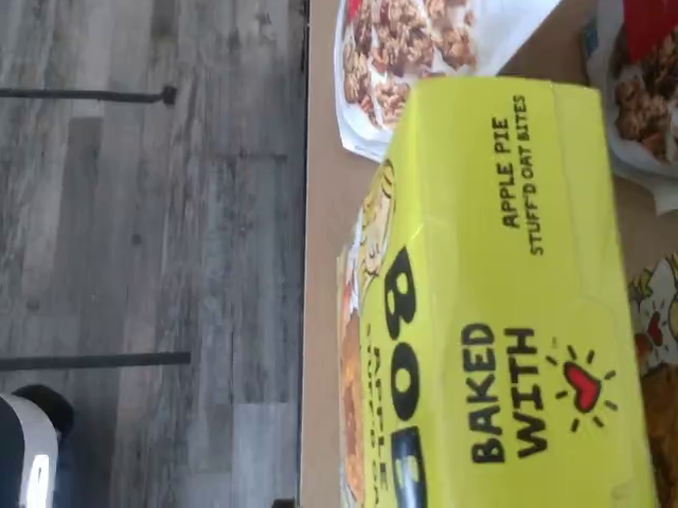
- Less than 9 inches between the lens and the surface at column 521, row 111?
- yep
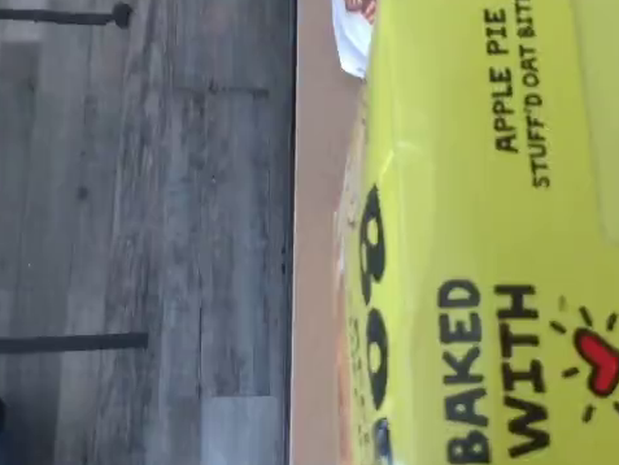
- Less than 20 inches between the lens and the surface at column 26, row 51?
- nope
